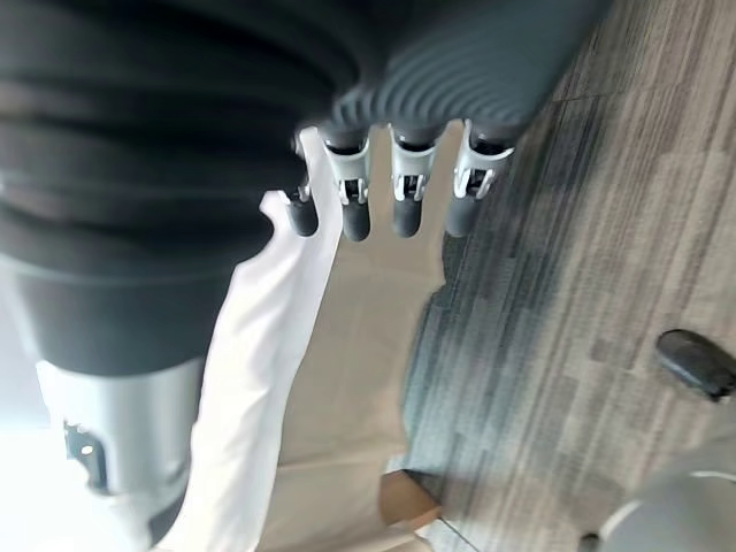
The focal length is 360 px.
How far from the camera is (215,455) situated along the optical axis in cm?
42.2

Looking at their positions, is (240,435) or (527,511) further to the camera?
(527,511)

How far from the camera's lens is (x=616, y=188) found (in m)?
0.597

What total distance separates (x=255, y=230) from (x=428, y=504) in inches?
35.54

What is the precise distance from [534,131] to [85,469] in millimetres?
822

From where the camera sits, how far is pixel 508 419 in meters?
0.712

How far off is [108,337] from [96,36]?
0.051 m

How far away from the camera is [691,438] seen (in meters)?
0.514

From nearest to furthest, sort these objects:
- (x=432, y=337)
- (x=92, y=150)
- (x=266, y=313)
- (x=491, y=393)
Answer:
(x=92, y=150) < (x=266, y=313) < (x=491, y=393) < (x=432, y=337)

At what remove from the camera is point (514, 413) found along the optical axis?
70.4cm

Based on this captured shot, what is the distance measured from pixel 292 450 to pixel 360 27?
0.519 meters

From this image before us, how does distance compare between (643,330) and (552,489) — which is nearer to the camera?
(643,330)

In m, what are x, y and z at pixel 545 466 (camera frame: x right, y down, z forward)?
(0.355, 0.313, 0.659)

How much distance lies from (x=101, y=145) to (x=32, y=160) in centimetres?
1.1

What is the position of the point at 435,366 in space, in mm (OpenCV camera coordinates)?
(198, 169, 843)

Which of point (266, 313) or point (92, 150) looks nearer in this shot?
point (92, 150)

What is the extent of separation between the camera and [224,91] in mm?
52

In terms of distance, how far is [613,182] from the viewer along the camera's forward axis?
602 millimetres

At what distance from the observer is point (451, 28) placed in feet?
0.200

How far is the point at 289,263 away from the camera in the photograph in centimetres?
38.1

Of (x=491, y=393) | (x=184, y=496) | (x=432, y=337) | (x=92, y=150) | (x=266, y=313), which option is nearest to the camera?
(x=92, y=150)

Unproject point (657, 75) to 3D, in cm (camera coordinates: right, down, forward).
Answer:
(48.2, -34.4, 56.1)

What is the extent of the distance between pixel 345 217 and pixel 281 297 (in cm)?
24.1
